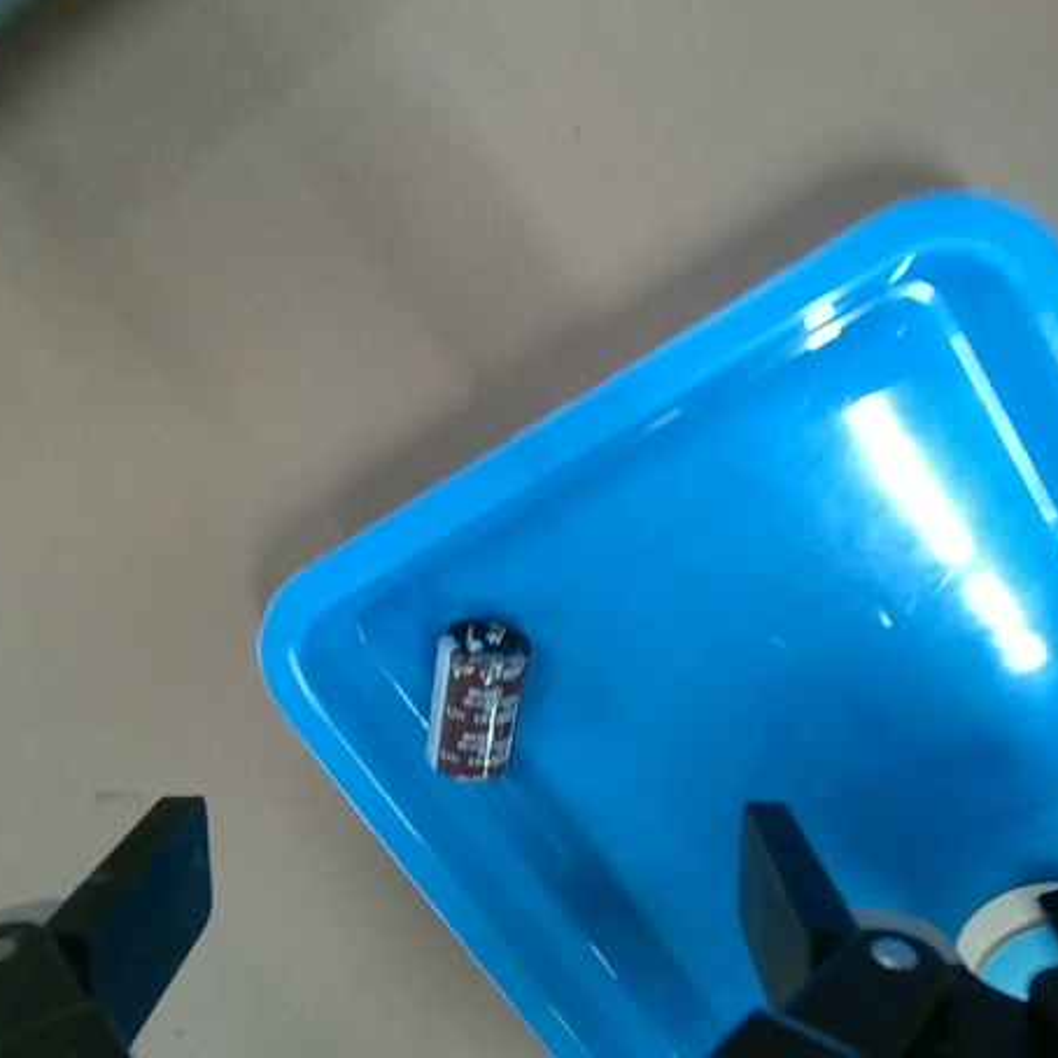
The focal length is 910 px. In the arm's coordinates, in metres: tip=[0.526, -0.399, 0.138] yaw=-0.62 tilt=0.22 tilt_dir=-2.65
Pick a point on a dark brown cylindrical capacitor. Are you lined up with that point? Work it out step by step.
Dark brown cylindrical capacitor: pixel (481, 651)
Spot straight below the gripper: (542, 574)
Gap right in the picture ≈ -0.018 m
Gap up in the picture ≈ -0.018 m
Picture right, in the arm's axes = (cos(yaw), sin(yaw)) = (cos(-0.62), sin(-0.62)) = (0.814, -0.581)
Picture up, in the arm's axes = (-sin(yaw), cos(yaw)) = (0.581, 0.814)
Move = gap right × picture right + gap up × picture up = -0.018 × (0.814, -0.581) + (-0.018) × (0.581, 0.814) = (-0.025, -0.004) m
Target = tip + move = (0.526, -0.399) + (-0.025, -0.004) = (0.501, -0.403) m
Distance to move = √((-0.025)² + (-0.004)²) = 0.025 m
Lined up (within 0.02 m)? 0.025 ≥ 0.02, so no
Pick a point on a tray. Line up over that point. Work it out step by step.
Tray: pixel (863, 562)
Spot straight below the gripper: (542, 574)
Gap right in the picture ≈ 0.103 m
Gap up in the picture ≈ 0.006 m
Picture right, in the arm's axes = (cos(yaw), sin(yaw)) = (cos(-0.62), sin(-0.62)) = (0.814, -0.581)
Picture up, in the arm's axes = (-sin(yaw), cos(yaw)) = (0.581, 0.814)
Move = gap right × picture right + gap up × picture up = 0.103 × (0.814, -0.581) + 0.006 × (0.581, 0.814) = (0.087, -0.055) m
Target = tip + move = (0.526, -0.399) + (0.087, -0.055) = (0.613, -0.454) m
Distance to move = √(0.087² + (-0.055)²) = 0.103 m
Already lined up (within 0.02 m)? 0.103 ≥ 0.02, so no
